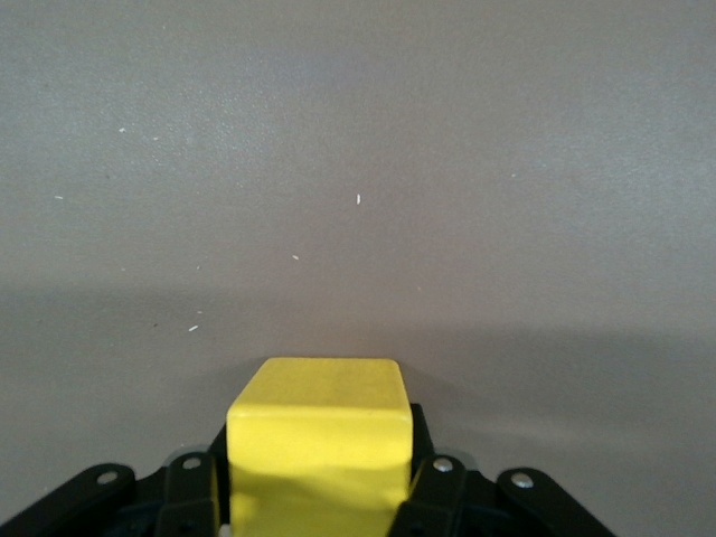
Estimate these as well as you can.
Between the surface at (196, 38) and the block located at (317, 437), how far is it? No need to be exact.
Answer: 6 inches
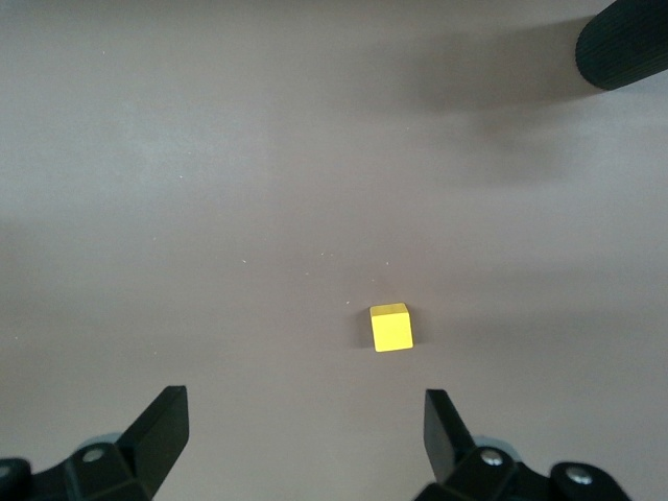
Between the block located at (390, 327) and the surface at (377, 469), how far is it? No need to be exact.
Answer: 10 inches
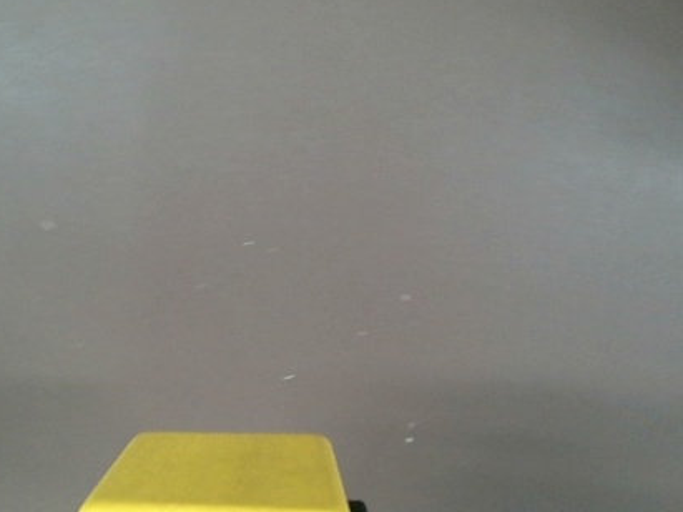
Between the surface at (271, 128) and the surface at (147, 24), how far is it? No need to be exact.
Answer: 3 inches
